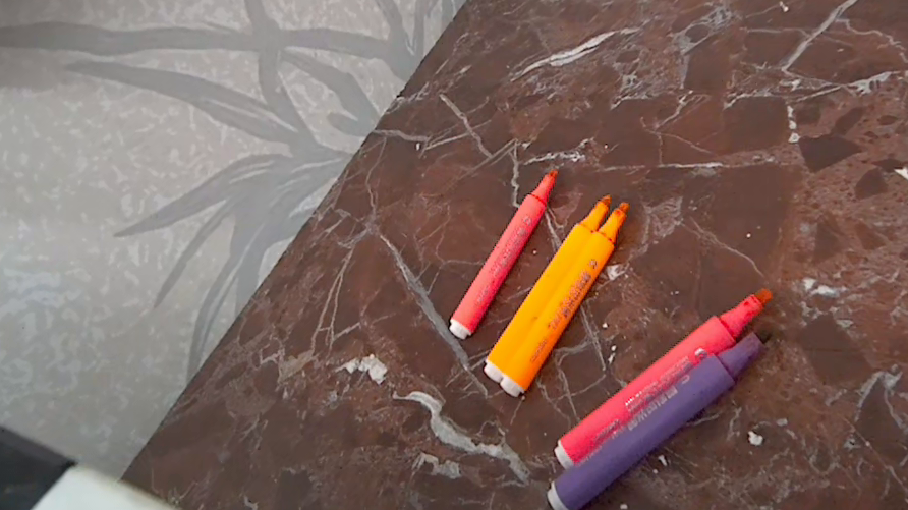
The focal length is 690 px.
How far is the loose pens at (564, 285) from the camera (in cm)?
38.2
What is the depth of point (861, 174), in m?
0.338
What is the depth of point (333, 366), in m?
0.497
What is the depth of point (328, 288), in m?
0.568
